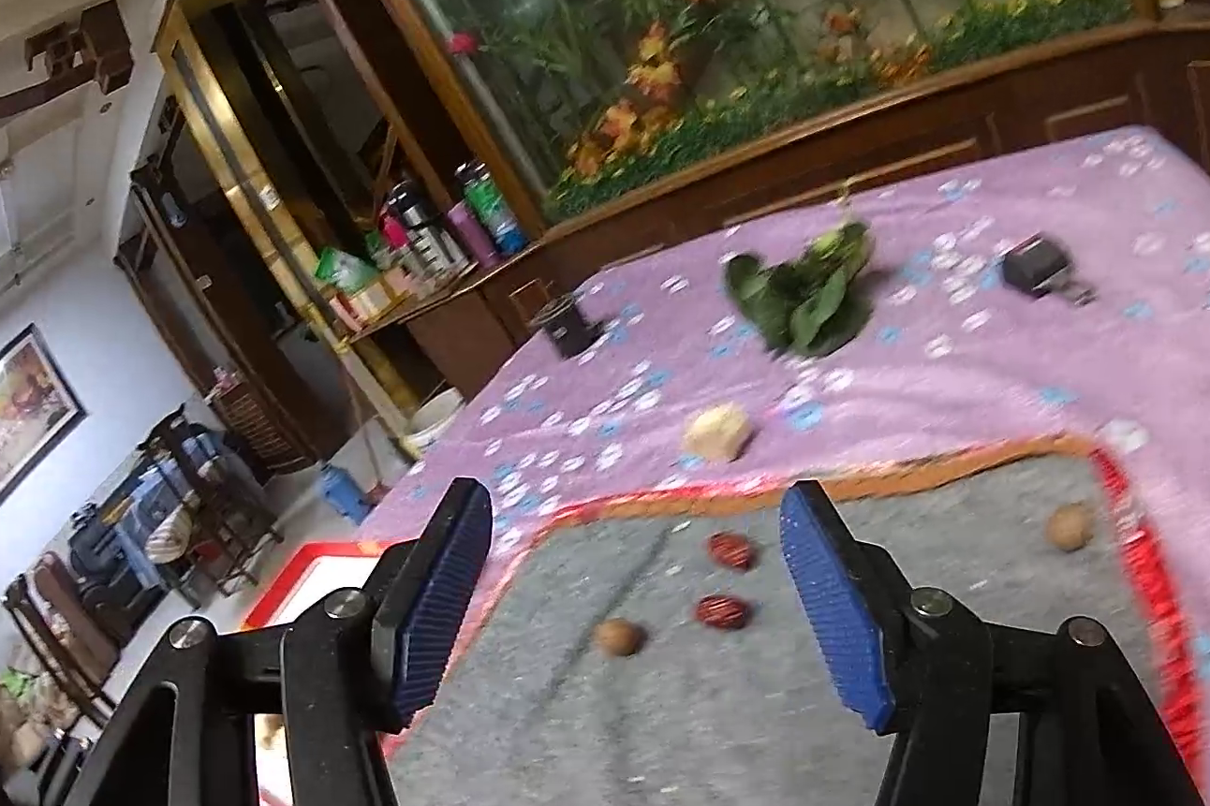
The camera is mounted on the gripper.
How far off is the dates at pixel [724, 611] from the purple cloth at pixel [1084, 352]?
about 270mm
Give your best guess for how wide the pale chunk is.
about 42mm
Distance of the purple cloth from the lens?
about 279mm
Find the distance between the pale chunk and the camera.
about 388mm
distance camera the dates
about 264mm
